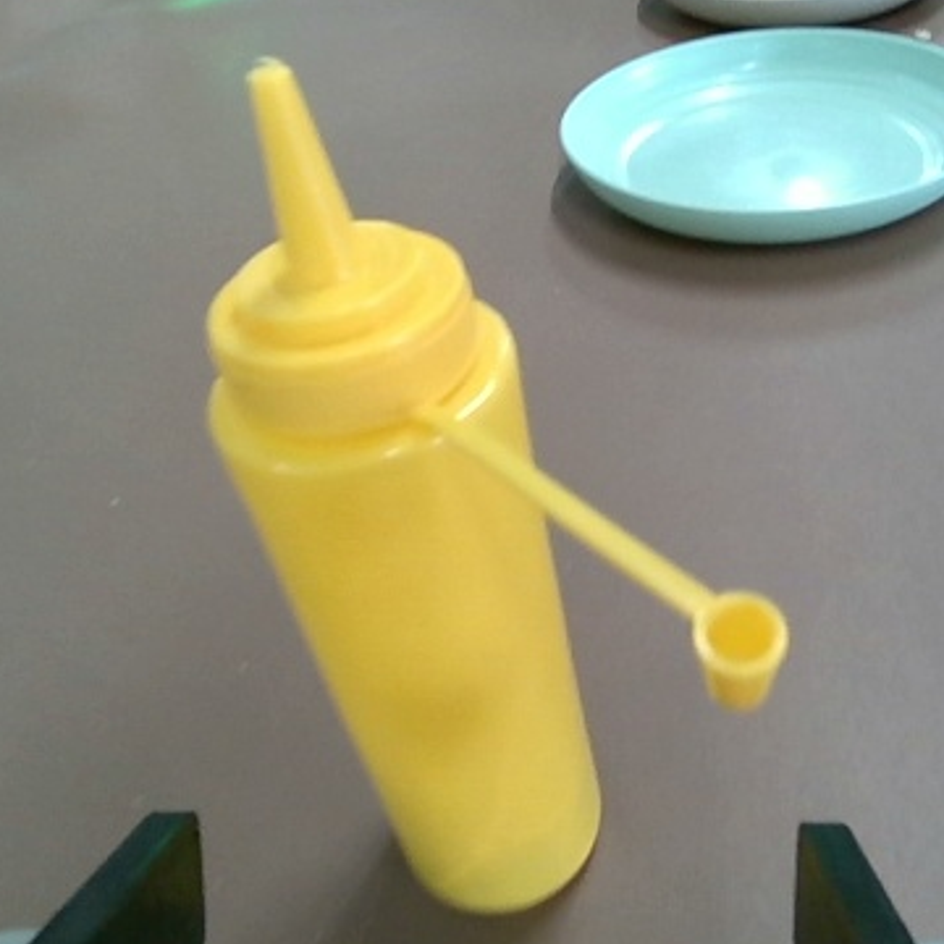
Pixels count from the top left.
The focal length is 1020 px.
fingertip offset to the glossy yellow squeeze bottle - left 1 centimeter, up 5 centimeters, back 1 centimeter
